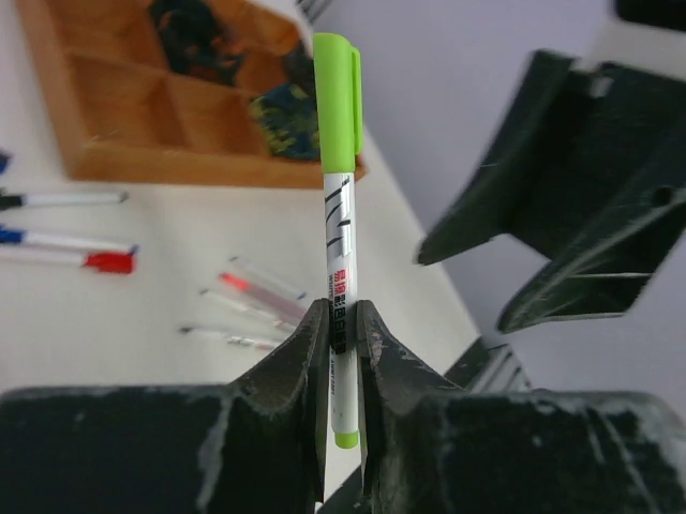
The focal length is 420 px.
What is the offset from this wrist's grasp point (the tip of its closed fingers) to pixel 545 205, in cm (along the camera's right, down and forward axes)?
(10.8, -4.7, 7.6)

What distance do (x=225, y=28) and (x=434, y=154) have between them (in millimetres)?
412

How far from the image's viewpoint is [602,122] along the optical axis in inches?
7.66

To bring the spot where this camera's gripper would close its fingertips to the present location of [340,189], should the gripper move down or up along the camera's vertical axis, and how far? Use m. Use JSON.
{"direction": "up", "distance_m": 0.041}

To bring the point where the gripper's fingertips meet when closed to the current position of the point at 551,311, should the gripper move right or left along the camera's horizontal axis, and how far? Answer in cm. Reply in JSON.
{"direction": "right", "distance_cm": 9.3}

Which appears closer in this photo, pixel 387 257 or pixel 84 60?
pixel 84 60

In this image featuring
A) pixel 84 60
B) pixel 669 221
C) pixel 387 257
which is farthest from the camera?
pixel 387 257

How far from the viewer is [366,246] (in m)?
0.561

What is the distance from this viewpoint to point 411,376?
0.269ft

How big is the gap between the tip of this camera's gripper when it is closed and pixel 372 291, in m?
0.378

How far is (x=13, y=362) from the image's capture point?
0.246 m

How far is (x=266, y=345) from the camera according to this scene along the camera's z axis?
37.1 centimetres

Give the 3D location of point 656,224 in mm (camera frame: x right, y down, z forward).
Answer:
(133, -14, 179)

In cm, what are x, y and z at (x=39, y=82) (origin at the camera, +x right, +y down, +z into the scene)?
(-25.0, -14.0, 33.4)

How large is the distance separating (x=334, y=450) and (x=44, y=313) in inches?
10.12

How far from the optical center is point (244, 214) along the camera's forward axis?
1.418 feet

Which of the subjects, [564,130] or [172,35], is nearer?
[564,130]

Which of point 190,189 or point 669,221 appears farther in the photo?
point 190,189

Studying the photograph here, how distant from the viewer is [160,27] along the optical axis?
15.12 inches

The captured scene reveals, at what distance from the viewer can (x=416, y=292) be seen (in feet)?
1.954

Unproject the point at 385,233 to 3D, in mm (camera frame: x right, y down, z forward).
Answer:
(52, -32, 610)

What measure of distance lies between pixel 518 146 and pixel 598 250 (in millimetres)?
62

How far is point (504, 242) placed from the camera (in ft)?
2.267

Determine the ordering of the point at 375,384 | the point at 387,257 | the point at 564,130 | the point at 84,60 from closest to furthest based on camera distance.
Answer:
the point at 375,384, the point at 564,130, the point at 84,60, the point at 387,257

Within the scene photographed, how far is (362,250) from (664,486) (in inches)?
20.53

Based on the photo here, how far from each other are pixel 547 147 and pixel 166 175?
304 mm

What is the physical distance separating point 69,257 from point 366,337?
0.270 metres
